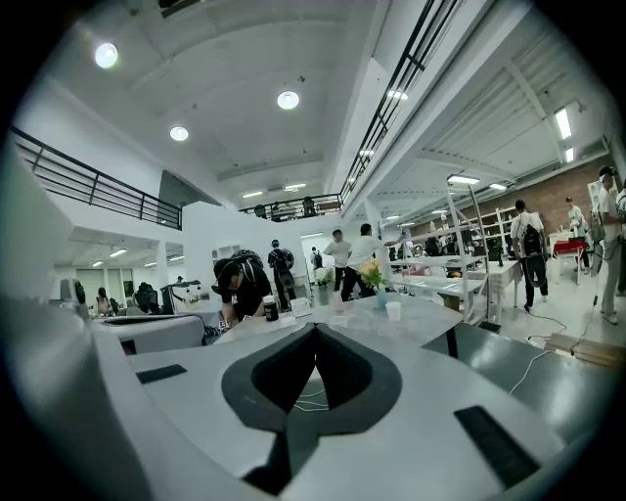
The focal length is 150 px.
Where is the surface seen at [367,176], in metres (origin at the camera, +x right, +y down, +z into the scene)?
(1.090, -1.627, 2.870)

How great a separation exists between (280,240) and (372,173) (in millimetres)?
2804

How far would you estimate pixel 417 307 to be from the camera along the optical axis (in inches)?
26.06

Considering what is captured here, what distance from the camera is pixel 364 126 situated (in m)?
3.447

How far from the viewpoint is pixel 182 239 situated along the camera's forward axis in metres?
3.583

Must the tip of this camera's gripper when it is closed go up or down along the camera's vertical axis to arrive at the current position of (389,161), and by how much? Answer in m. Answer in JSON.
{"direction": "up", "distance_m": 1.584}

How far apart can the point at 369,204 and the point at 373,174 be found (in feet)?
2.583

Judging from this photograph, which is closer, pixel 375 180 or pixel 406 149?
pixel 406 149

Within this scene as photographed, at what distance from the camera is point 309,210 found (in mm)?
5677

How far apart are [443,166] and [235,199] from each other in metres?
7.610

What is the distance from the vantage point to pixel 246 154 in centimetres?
483.9

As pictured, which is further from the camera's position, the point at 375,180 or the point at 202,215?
the point at 202,215

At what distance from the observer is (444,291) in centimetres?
172.7

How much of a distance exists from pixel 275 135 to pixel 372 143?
347.7 centimetres

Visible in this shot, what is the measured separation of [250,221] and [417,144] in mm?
4012

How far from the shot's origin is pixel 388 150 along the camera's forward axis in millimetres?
2015

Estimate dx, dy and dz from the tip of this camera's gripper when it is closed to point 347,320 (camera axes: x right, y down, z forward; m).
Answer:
(0.171, 0.303, 0.616)

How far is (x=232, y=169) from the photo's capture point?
541.2 cm

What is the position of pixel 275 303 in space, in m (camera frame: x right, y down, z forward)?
(-0.268, 0.336, 0.916)

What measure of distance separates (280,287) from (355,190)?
3103 millimetres

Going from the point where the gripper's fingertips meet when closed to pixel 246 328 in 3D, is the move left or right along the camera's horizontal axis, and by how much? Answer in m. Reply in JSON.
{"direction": "left", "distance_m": 0.416}

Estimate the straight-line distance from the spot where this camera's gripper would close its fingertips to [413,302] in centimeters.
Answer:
88.0

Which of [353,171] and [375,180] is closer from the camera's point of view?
[375,180]

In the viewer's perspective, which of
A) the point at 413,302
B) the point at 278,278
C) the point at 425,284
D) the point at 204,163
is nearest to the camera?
the point at 413,302

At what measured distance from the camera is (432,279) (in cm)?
242.1

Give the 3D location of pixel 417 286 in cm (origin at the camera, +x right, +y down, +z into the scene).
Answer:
(183.3, 61.5, 234.9)

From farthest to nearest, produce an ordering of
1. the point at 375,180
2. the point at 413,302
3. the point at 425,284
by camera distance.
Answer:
the point at 375,180 → the point at 425,284 → the point at 413,302
